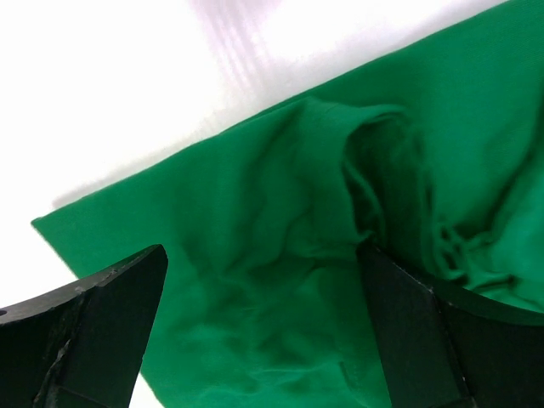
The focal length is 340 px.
<question>Depth check: which is nearer the camera, pixel (93,305) or pixel (143,120)?</question>
<answer>pixel (93,305)</answer>
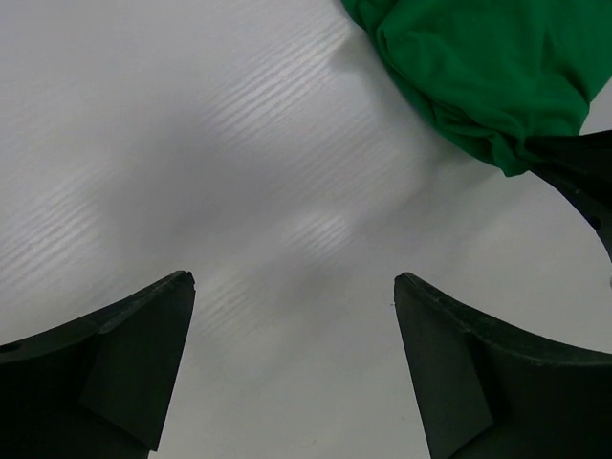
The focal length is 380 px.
<question>Depth check: which is nearer the camera, pixel (59,37) or pixel (476,149)?</question>
<answer>pixel (59,37)</answer>
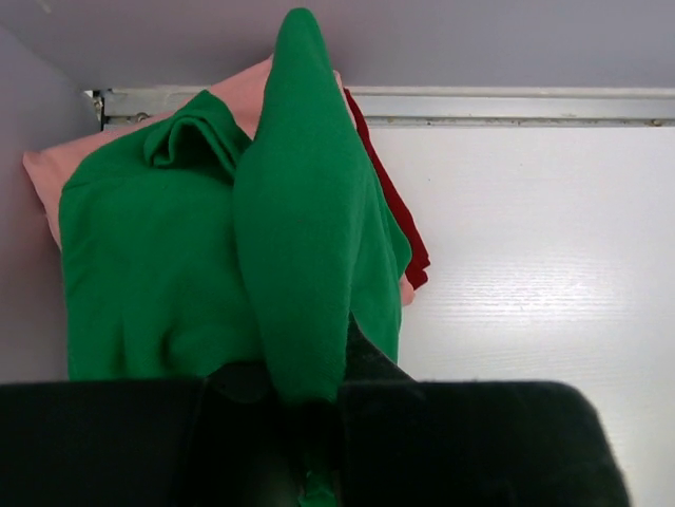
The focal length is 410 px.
<question>Depth check: which is nearer the camera, pixel (294,354) or pixel (45,367)?</question>
<answer>pixel (294,354)</answer>
